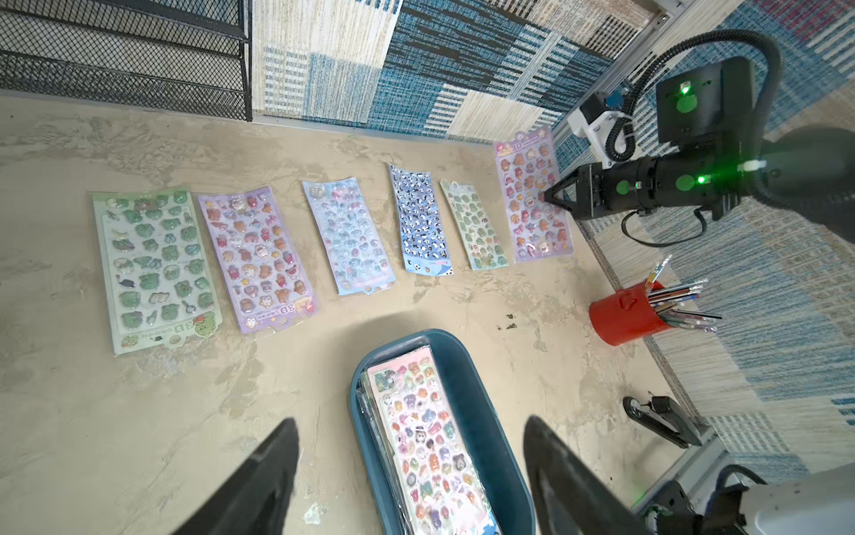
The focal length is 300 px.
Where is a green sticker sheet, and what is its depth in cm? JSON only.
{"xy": [485, 251], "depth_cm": 57.9}
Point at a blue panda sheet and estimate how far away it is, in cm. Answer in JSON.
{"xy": [420, 224], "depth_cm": 54.1}
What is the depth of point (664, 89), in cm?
30.5
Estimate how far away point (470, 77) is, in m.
0.617
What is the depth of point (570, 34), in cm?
60.4
